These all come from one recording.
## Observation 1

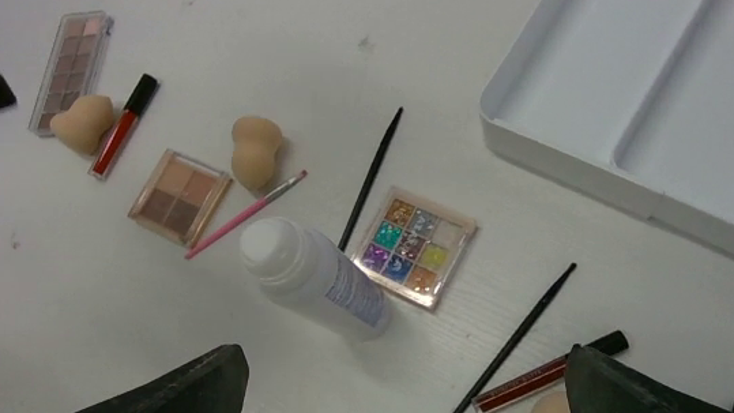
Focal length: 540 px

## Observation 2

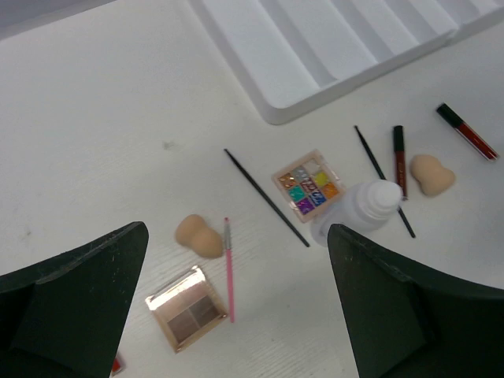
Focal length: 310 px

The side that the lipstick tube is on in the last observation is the right.
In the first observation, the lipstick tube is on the left.
